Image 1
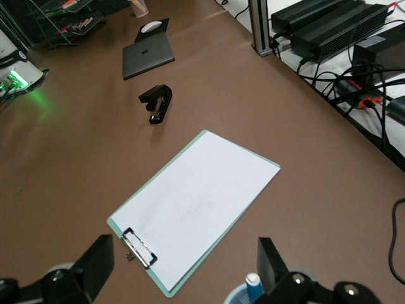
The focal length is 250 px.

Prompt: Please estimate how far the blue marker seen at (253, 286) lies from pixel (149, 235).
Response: Somewhere around 0.253 m.

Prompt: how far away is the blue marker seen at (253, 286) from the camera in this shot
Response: 0.260 m, roughly.

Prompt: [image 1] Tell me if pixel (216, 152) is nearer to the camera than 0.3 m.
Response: no

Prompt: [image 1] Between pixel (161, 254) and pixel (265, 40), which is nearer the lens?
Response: That's pixel (161, 254).

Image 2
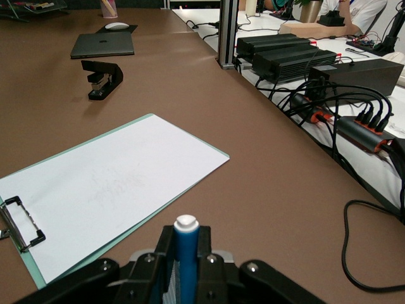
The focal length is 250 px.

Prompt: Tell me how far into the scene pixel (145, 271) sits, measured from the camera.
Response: About 0.108 m from the camera.

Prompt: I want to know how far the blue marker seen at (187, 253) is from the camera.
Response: Roughly 0.150 m from the viewpoint.

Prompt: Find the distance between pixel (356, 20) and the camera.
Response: About 1.685 m.

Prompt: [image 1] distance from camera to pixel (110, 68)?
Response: It's about 1.055 m away.

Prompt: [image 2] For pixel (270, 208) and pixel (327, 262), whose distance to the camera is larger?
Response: I'd go with pixel (270, 208).

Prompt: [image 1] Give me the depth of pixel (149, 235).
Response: It's 0.459 m away.

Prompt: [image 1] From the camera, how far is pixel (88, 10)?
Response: 1.627 m from the camera.

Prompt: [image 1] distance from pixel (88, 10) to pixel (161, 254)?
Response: Best guess: 1.792 m.

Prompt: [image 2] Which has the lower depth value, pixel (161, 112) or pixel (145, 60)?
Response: Pixel (161, 112) is nearer.

